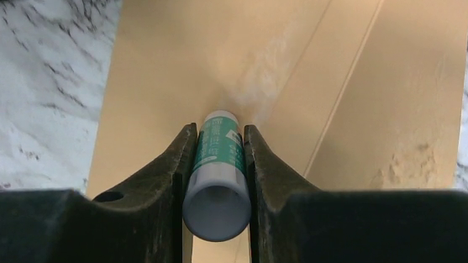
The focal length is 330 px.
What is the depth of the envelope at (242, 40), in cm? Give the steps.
Actual span ≈ 16.0 cm
Edge pixels: (116, 40), (465, 40)
Apparent span = 465 - 116 = 349 px
Depth = focal length × actual span / apparent span = 330 × 16.0 / 349 = 15.1 cm
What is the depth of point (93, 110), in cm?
17.1
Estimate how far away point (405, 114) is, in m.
0.157
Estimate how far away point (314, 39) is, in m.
0.150
